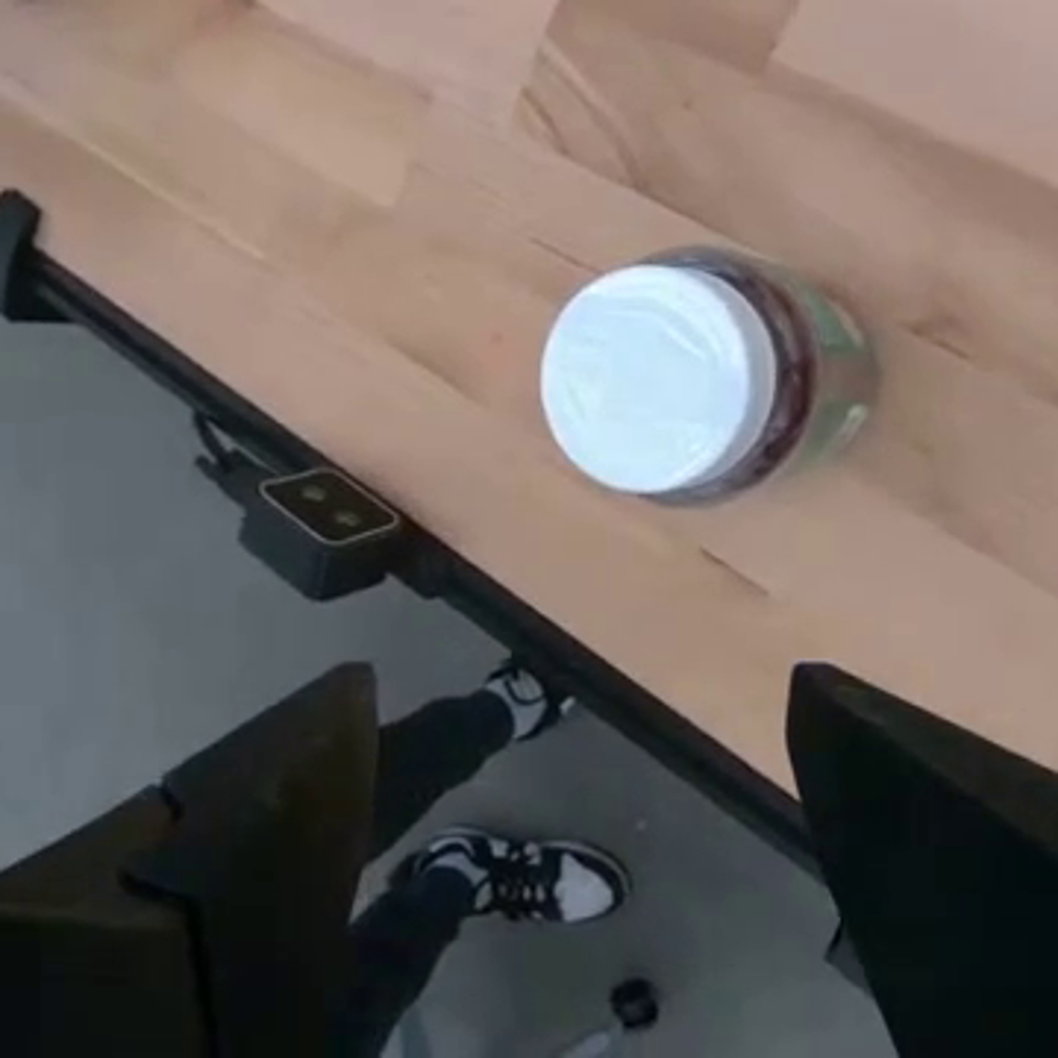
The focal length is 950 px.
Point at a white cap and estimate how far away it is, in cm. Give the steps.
Pixel: (659, 351)
Edge pixels: (542, 379), (774, 379)
Size in pixels = 774 - 542 = 232 px
Actual size ~ 5.1 cm
Distance = focal length * actual size / size in pixels = 950 * 5.1 / 232 = 20.9 cm
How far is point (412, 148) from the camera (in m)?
0.36
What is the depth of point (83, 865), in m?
0.06
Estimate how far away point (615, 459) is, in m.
0.21
